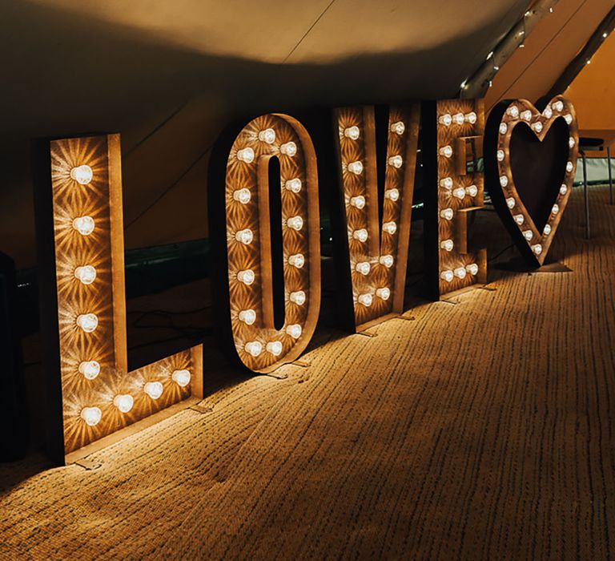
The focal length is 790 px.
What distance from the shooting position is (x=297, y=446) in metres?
1.69

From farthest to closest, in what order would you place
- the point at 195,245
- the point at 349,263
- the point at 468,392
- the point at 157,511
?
the point at 195,245 → the point at 349,263 → the point at 468,392 → the point at 157,511

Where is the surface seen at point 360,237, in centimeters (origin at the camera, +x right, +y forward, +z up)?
(16, 243, 13)

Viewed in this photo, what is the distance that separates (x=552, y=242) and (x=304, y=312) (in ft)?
5.81

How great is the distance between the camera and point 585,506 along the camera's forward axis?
143cm

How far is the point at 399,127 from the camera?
8.46 feet

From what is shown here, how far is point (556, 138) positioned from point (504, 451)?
6.16 ft

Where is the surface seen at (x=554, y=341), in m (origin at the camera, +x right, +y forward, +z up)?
(0.72, 2.32, -0.18)

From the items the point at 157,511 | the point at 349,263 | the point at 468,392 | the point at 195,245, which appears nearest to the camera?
the point at 157,511

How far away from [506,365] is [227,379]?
2.47 ft

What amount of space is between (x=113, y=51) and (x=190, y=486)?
0.88m

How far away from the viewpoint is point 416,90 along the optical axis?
3.15 m

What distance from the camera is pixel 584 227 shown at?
154 inches

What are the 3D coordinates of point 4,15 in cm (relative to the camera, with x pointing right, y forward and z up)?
(-51, 133, 44)

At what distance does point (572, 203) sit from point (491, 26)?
1.78 meters

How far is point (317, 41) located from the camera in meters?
2.18

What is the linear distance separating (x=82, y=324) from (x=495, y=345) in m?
1.21

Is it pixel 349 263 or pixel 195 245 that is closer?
pixel 349 263

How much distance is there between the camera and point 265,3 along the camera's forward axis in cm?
183

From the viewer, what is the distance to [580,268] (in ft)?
10.4

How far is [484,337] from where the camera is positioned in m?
2.38

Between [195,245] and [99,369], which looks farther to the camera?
[195,245]

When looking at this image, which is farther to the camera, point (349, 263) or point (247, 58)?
point (349, 263)
